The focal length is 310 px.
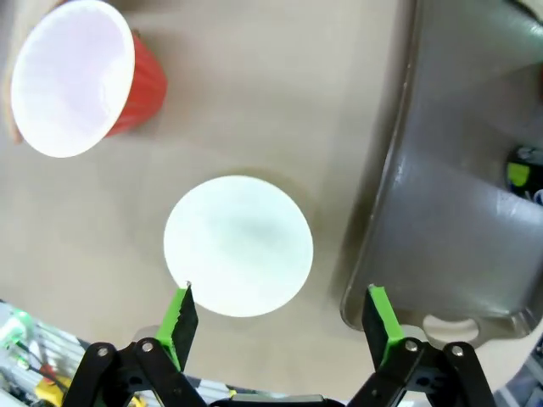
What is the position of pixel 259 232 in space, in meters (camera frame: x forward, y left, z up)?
(0.221, 0.012, -0.016)

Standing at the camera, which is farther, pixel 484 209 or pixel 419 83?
pixel 484 209

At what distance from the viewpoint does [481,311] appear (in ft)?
0.939

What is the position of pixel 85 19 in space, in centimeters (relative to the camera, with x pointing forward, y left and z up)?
(13.3, 11.3, 11.3)

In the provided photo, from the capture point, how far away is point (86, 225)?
0.274 meters

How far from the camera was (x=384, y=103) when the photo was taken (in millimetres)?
239

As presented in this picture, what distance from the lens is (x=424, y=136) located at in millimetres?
241

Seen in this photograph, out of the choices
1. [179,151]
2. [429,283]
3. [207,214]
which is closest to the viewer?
[207,214]

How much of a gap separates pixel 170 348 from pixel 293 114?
20.2 centimetres

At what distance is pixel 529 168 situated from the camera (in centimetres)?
20.4

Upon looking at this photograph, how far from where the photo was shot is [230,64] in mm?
234

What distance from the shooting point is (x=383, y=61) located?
0.229 m

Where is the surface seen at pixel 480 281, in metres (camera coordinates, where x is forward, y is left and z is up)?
(0.276, -0.221, -0.077)

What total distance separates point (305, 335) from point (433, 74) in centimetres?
28.0

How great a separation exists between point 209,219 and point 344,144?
125mm

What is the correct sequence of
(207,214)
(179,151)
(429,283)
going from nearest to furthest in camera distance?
1. (207,214)
2. (179,151)
3. (429,283)

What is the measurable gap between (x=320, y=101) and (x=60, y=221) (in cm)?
28.7

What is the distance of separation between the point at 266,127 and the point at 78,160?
18.7 cm

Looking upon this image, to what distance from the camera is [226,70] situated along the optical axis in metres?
0.236

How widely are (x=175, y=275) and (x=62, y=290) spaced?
0.195 meters

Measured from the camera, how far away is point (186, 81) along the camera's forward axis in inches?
9.39

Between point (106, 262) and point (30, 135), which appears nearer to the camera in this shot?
point (30, 135)

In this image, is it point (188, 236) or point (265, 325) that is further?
point (265, 325)
